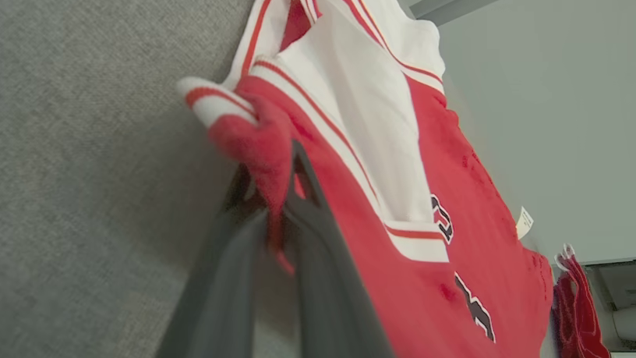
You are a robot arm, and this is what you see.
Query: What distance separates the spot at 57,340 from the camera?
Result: about 9.8 cm
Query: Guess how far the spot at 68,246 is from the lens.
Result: about 10.1 cm
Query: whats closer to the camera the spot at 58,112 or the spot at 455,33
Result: the spot at 58,112
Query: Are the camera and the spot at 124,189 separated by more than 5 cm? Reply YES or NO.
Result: YES
